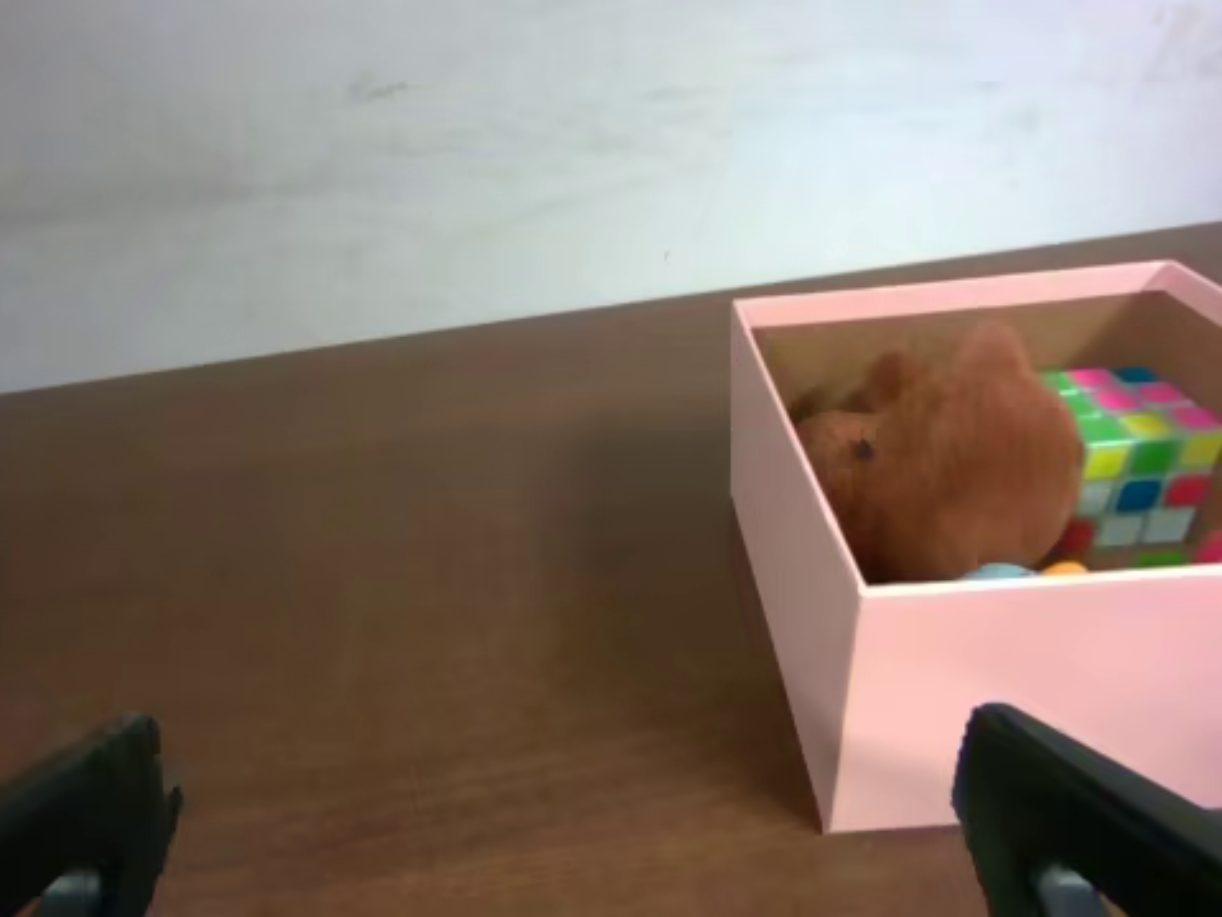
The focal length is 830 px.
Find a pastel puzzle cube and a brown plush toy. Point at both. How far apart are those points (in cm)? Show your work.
Pastel puzzle cube: at (1157, 441), depth ≈ 31.8 cm
Brown plush toy: at (945, 469), depth ≈ 29.5 cm
Difference across the image ≈ 9.4 cm
Depth difference = 31.8 - 29.5 = 2.3 cm
Total distance = √(difference across the image² + depth difference²) = √(9.4² + 2.3²) = 9.7 cm
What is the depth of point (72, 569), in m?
0.408
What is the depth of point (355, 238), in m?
0.567
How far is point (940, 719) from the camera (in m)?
0.224
